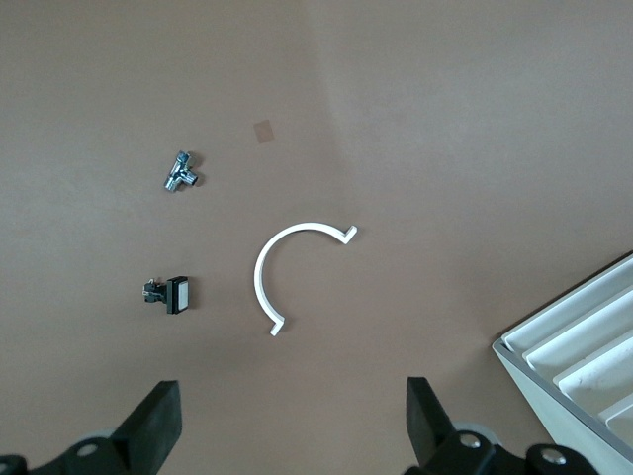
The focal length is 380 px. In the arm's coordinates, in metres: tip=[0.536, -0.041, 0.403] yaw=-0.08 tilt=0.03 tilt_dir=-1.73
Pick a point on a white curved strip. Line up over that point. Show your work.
White curved strip: at (307, 227)
Where the gripper would land: (313, 250)
Offset right in the image ≈ -0.009 m
Offset up in the image ≈ 0.035 m
Image right, in the arm's axes = (cos(yaw), sin(yaw)) = (cos(-0.08), sin(-0.08)) = (0.997, -0.080)
Image up, in the arm's axes = (-sin(yaw), cos(yaw)) = (0.080, 0.997)
Move = offset right · image right + offset up · image up = -0.009 · (0.997, -0.080) + 0.035 · (0.080, 0.997) = (-0.006, 0.036) m
New position = tip + move = (0.536, -0.041) + (-0.006, 0.036) = (0.530, -0.005) m
Distance to move = √((-0.006)² + 0.036²) = 0.036 m
Lined up already (within 0.02 m)? 0.036 ≥ 0.02, so no
